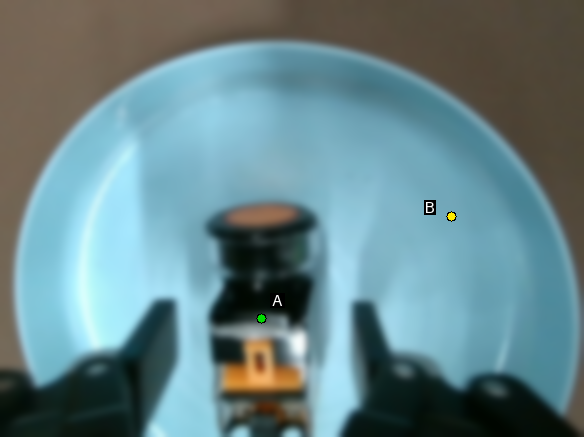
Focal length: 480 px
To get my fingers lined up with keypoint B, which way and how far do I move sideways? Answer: Estimate: 62 millimeters right.
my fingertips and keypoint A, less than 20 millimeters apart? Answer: No
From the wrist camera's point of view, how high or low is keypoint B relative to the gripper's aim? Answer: 44 millimeters up.
